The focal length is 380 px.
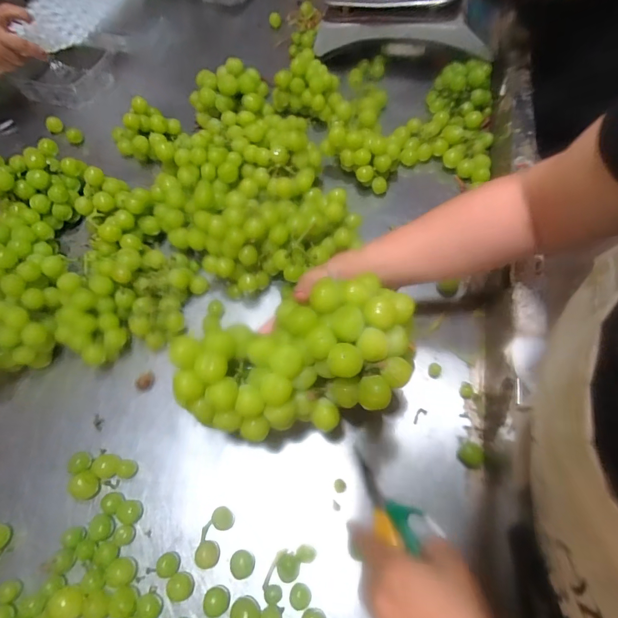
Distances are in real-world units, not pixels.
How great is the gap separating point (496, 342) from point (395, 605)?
0.284 m

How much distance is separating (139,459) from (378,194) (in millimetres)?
485

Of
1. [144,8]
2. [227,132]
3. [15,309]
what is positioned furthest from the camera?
[144,8]

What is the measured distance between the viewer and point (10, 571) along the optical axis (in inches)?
15.16

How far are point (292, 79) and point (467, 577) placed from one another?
0.691 metres

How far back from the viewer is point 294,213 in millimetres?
505

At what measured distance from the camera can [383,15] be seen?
648 millimetres

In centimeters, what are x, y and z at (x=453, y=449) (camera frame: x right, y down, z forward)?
(15.9, 15.4, 41.7)

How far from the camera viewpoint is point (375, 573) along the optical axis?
0.975ft

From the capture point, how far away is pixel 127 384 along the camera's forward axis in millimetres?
478

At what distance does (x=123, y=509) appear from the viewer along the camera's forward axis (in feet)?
1.322

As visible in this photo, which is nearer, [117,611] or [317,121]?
[117,611]

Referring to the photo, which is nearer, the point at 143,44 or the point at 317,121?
the point at 317,121

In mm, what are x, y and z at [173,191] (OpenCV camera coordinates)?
(-187, -162, 523)

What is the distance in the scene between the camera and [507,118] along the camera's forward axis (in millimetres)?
550

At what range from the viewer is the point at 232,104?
1.889 feet

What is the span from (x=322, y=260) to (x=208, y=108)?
1.060 feet

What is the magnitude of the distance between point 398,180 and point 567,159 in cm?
35.2

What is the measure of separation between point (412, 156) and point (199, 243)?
0.364m

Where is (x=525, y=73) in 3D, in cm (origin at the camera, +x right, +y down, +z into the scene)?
(32.9, -35.7, 57.7)

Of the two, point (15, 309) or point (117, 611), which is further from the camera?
point (15, 309)

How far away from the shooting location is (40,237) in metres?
0.520

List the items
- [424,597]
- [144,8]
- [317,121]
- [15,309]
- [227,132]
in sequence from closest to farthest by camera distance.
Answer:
[424,597] → [15,309] → [227,132] → [317,121] → [144,8]
